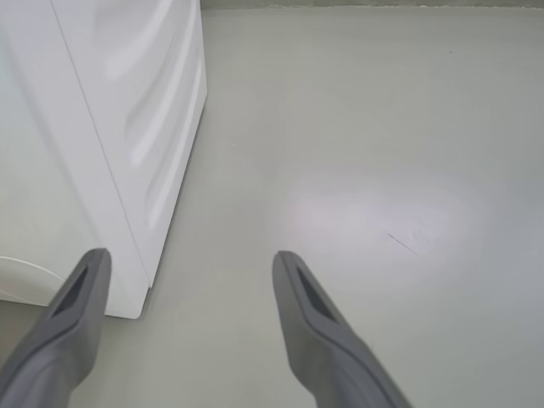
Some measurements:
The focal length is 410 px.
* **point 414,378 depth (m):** 0.416
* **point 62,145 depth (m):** 0.230
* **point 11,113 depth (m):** 0.201
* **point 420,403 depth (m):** 0.399
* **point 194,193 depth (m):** 0.553
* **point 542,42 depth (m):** 0.793
